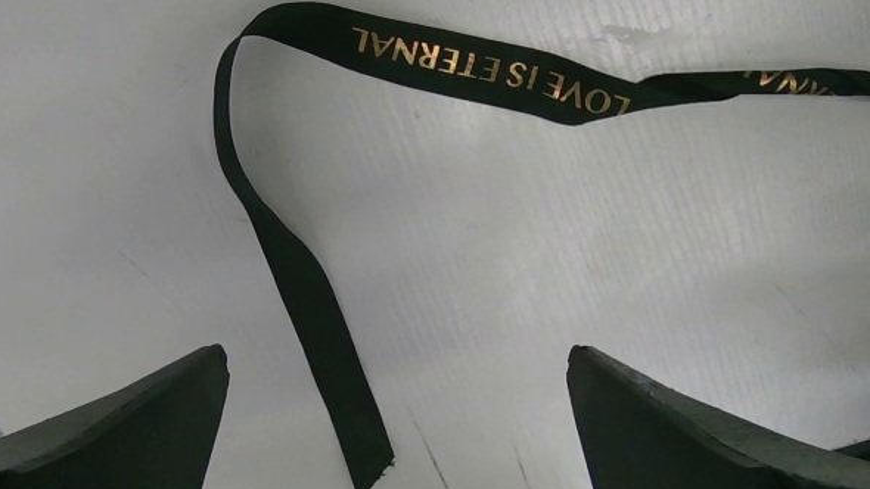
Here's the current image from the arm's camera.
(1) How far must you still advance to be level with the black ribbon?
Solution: About 13.6 cm.
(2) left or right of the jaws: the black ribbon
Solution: Right.
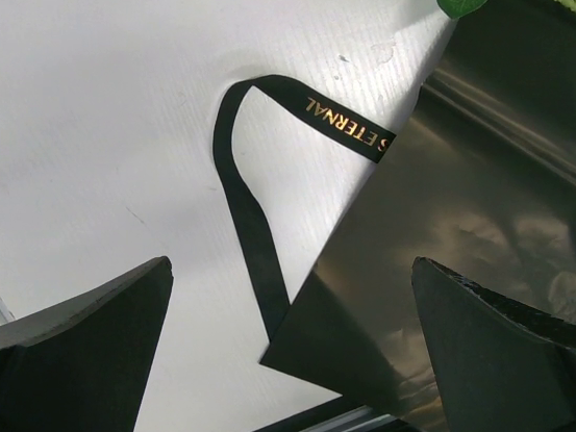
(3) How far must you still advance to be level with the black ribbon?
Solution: About 15.9 cm.
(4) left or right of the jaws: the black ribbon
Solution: Right.
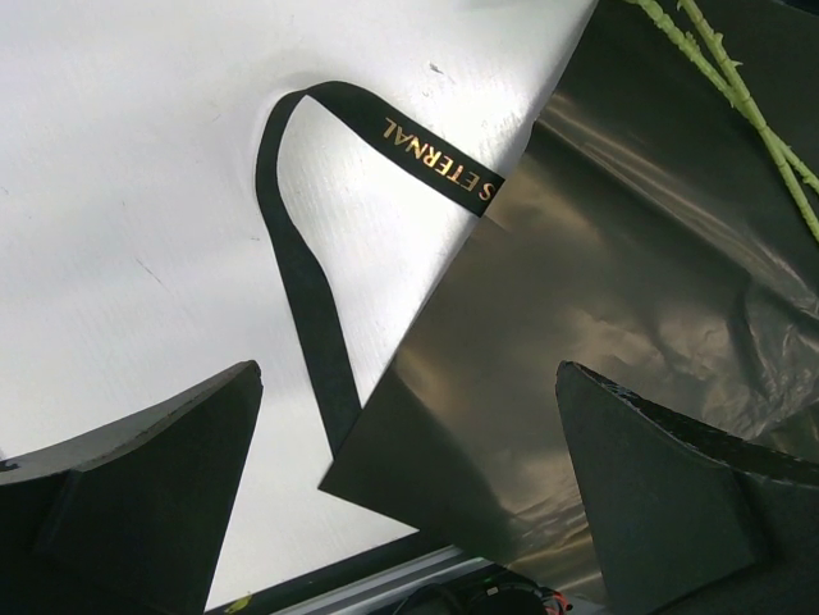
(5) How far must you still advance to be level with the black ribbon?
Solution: About 15.7 cm.
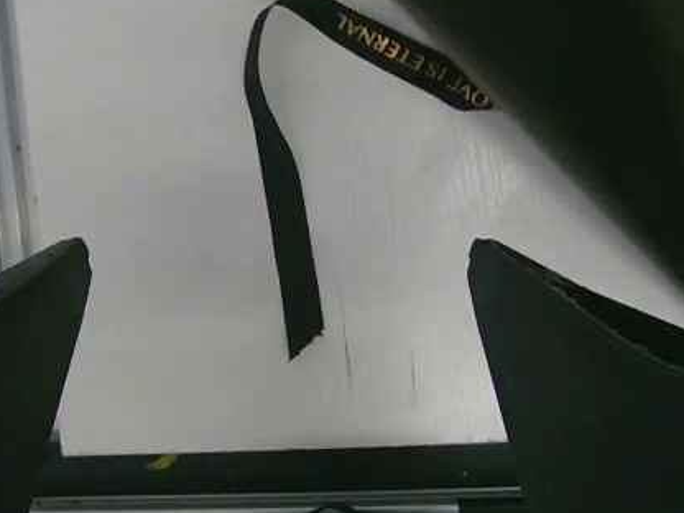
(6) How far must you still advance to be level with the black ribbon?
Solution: About 24.0 cm.
